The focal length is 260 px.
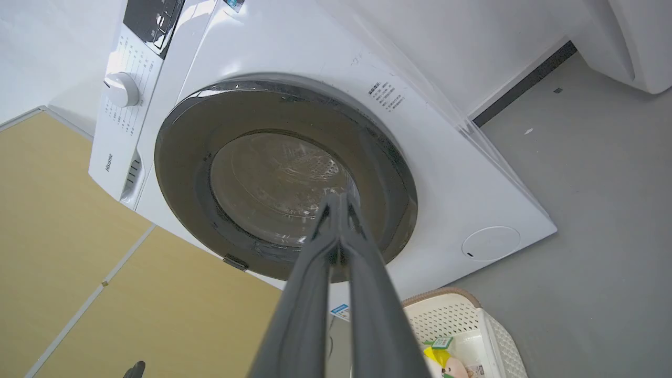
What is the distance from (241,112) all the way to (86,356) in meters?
0.98

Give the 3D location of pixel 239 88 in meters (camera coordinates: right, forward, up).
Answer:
(-0.135, 0.359, 0.135)

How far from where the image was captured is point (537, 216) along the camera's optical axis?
18.87 inches

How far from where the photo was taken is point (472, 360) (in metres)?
0.50

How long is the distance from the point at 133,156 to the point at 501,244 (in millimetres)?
778

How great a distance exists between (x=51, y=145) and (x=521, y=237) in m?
1.62

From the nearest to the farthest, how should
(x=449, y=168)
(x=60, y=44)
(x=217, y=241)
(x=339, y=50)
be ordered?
(x=339, y=50), (x=449, y=168), (x=217, y=241), (x=60, y=44)

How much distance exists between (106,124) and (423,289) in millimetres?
785

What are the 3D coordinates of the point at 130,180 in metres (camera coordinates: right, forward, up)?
(-0.457, 0.562, 0.012)

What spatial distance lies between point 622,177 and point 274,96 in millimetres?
657

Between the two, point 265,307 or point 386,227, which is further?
point 265,307

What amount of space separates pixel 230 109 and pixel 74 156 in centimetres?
113.3

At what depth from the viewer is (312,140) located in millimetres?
408

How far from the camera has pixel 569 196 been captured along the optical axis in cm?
53.9

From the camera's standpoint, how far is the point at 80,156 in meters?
1.05

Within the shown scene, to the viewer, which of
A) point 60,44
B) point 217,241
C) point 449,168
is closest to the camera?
point 449,168

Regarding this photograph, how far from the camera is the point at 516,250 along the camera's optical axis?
0.54m

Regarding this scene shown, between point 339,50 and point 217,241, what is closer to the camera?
point 339,50

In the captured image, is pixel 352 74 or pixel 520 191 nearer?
pixel 352 74

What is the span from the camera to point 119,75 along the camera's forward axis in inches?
16.19

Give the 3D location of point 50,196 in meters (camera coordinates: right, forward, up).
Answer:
(-1.061, 0.907, -0.041)

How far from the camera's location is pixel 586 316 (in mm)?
409

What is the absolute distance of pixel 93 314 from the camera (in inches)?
32.37
